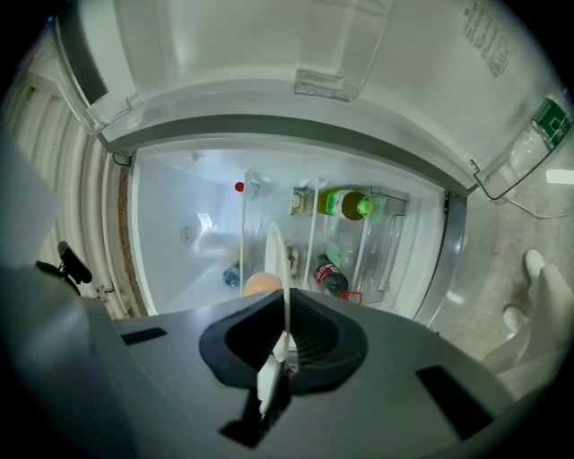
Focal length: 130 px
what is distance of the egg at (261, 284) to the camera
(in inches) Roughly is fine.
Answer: ~5 in.
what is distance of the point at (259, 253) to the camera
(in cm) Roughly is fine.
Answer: ~67 cm.
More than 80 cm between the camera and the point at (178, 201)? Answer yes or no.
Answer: No.
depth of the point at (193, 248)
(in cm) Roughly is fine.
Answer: ~44 cm.
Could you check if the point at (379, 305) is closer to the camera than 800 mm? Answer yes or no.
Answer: Yes.
